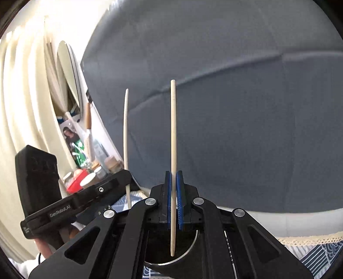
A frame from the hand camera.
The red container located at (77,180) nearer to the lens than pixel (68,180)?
yes
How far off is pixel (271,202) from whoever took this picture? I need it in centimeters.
around 19.5 centimetres
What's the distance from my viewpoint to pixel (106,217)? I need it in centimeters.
around 6.2 centimetres
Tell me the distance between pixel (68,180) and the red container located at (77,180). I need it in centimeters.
around 40.5 centimetres
